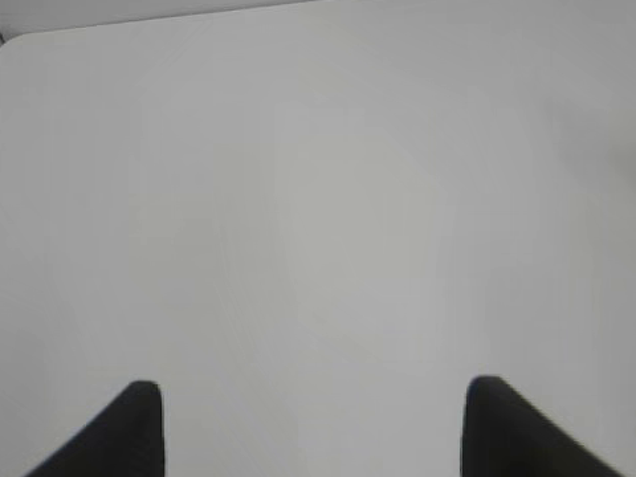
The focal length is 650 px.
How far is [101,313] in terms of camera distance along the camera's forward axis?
443mm

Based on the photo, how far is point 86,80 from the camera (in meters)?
0.624

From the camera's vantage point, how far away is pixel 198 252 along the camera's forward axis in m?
0.472

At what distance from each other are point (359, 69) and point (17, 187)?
0.316 meters

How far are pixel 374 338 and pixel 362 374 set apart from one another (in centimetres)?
2.7

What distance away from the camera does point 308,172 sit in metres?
0.519

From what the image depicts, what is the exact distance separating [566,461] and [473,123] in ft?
1.583

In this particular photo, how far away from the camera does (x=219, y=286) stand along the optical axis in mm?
450

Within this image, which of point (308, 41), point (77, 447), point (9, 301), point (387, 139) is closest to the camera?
point (77, 447)

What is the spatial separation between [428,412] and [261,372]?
103 mm

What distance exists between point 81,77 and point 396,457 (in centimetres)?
46.8

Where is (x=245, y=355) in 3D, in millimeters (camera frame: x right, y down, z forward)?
(-46, 75, 413)

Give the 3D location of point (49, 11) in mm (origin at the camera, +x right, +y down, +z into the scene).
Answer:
(-278, -235, 671)

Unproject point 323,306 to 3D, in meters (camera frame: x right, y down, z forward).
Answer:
(0.004, 0.046, 0.434)

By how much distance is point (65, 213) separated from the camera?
1.663ft

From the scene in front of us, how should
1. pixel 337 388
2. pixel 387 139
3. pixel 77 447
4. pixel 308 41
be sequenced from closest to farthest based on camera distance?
pixel 77 447
pixel 337 388
pixel 387 139
pixel 308 41

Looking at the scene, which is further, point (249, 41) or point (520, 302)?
point (249, 41)

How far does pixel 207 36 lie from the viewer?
2.163ft

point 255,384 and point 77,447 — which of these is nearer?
point 77,447

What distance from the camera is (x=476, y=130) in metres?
0.539

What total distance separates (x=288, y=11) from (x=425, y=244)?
0.342 m

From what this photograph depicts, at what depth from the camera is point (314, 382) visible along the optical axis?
1.305 ft

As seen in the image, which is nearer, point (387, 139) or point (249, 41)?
point (387, 139)
